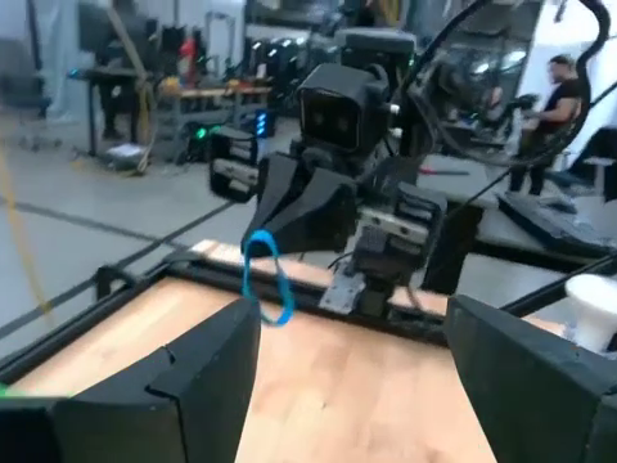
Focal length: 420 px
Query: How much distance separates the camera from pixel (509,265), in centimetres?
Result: 99.3 centimetres
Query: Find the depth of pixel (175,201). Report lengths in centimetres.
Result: 357.9 centimetres
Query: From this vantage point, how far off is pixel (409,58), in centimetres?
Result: 31.4 centimetres
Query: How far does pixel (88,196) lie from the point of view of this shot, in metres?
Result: 3.436 metres
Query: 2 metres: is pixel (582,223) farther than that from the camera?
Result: No
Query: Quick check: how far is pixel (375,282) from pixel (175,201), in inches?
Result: 125.2 inches
